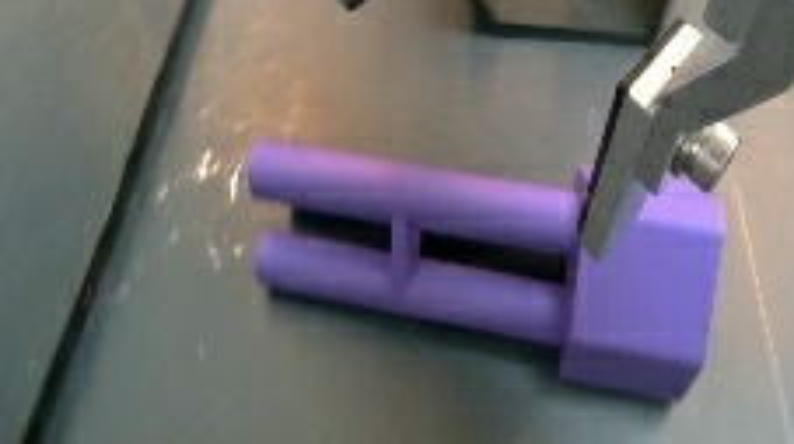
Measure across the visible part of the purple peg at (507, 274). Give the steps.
Actual size ≈ 14.8 cm
Endpoints: (262, 248), (714, 296)
Size in the image = √((714 - 262)² + (296 - 248)²) = 455 px
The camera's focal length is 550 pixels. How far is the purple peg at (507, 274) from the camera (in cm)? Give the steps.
Distance from the camera = focal length × actual size / size in the image = 550 × 14.8 / 455 = 17.9 cm
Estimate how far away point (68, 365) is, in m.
0.191
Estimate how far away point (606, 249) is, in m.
0.132
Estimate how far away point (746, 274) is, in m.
0.209
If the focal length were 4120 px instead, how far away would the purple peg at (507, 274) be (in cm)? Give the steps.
Distance from the camera = focal length × actual size / size in the image = 4120 × 14.8 / 455 = 134.0 cm
